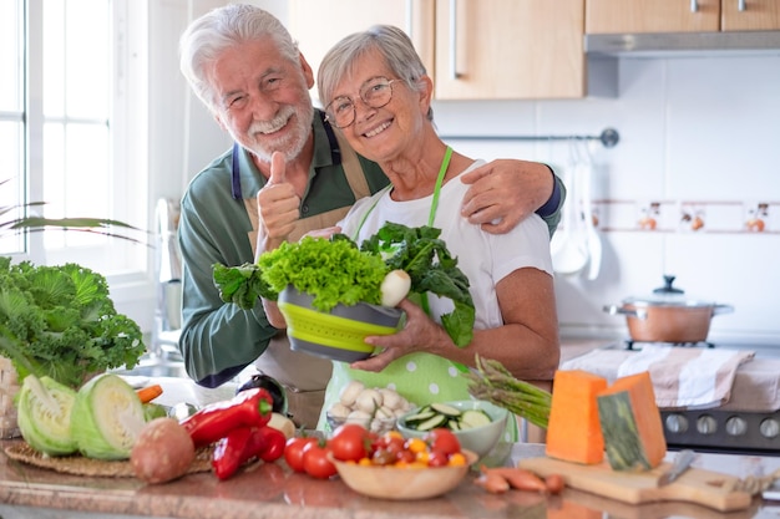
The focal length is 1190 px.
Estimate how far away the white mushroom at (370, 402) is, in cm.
196.9
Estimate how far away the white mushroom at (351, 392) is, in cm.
199.7
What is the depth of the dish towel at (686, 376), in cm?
319.9
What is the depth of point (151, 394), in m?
2.037
